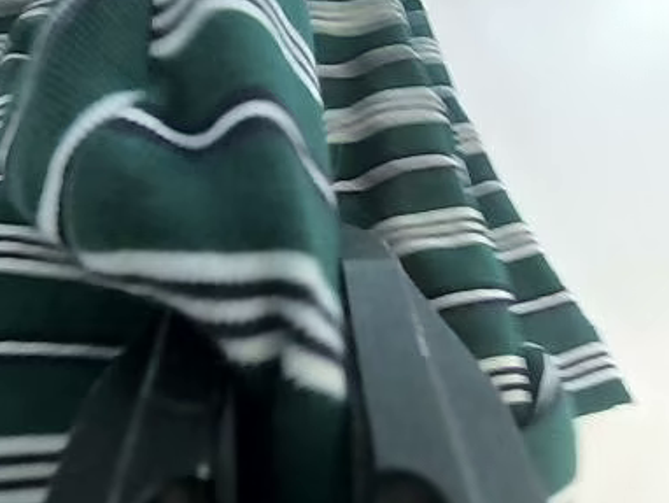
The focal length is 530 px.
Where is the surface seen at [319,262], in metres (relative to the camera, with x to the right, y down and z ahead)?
(-0.002, 0.001, 0.064)

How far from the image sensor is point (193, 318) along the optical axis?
2.45 inches

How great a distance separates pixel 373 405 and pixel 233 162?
3.3 centimetres

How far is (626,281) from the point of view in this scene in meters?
0.17

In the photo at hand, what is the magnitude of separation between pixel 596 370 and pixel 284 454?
111mm

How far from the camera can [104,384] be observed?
6.0 centimetres

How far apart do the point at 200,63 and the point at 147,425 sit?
0.05 m

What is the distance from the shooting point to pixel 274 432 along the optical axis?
6.2cm

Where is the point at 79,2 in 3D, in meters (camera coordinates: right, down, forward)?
(-0.037, -0.037, 0.073)

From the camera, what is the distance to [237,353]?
0.202 ft

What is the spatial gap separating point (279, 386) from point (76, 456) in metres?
0.02

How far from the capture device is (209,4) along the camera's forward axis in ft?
0.24

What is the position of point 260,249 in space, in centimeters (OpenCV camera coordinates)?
(-0.9, 0.0, 6.2)

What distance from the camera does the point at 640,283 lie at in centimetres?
16.8

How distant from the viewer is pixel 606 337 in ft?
0.50

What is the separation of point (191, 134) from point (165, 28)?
0.060 feet

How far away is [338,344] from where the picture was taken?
0.204 ft
